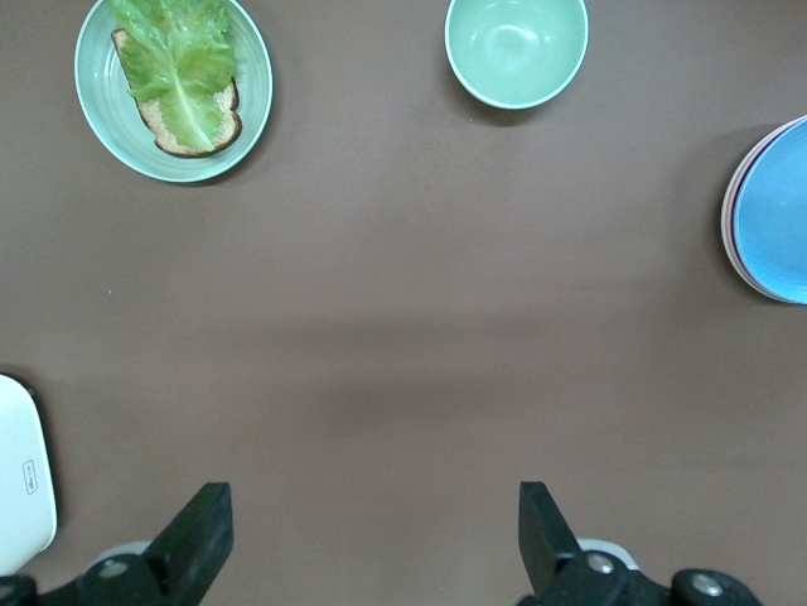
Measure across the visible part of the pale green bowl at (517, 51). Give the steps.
True size ≈ 12.7 cm
Edge pixels: (448, 54), (584, 54)
Size in the image = 584 - 448 = 136 px
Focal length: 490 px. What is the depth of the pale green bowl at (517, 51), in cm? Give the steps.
Distance = focal length · true size / size in the image = 490 · 12.7 / 136 = 45.8 cm
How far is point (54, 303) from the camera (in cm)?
55.5
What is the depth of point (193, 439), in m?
0.58
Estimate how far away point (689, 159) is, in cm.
52.4
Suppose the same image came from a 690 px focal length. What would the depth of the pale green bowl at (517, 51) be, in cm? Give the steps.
Distance = focal length · true size / size in the image = 690 · 12.7 / 136 = 64.4 cm
